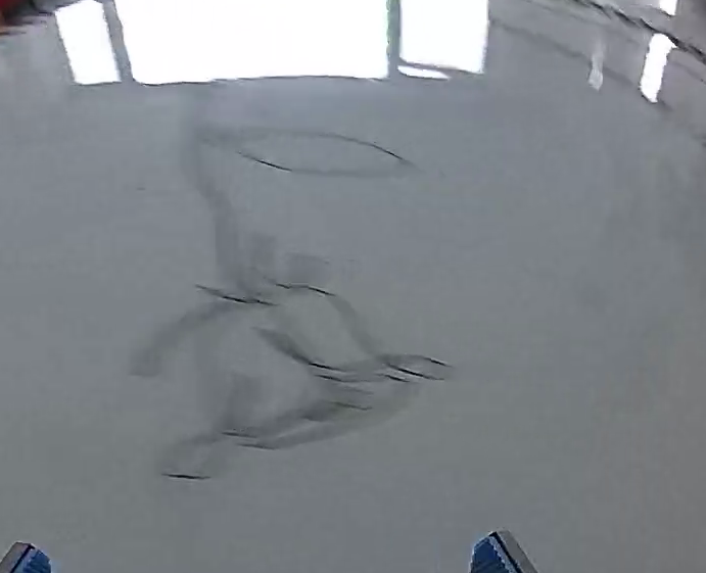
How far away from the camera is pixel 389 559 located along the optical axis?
0.158m

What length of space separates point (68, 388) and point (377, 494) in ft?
0.359

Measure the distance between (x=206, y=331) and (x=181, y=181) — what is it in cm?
9.5

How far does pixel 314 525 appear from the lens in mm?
164

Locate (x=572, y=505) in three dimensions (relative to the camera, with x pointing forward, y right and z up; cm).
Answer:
(16.9, 6.7, -6.2)

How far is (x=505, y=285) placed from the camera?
9.12 inches

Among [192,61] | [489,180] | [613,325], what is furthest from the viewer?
[192,61]

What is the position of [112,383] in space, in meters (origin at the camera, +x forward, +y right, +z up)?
(0.197, -0.080, -0.031)

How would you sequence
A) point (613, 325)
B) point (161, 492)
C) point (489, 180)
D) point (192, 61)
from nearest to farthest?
point (161, 492)
point (613, 325)
point (489, 180)
point (192, 61)

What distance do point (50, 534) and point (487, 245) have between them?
19.0 cm

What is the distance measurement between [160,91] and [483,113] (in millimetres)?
183

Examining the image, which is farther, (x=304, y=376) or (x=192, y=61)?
(x=192, y=61)

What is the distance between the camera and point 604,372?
20.4cm

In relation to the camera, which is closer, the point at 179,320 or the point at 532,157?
the point at 179,320

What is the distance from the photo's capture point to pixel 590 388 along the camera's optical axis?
199 millimetres

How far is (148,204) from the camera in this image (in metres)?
0.267

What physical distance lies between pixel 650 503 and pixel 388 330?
10.4 centimetres

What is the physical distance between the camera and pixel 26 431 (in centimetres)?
18.2

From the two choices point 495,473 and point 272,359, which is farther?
point 272,359

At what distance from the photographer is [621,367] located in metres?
0.206

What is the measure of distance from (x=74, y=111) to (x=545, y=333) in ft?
0.941

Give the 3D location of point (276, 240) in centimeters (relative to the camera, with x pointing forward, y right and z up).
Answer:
(24.8, -3.0, 1.8)

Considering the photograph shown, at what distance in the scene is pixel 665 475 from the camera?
17.6cm
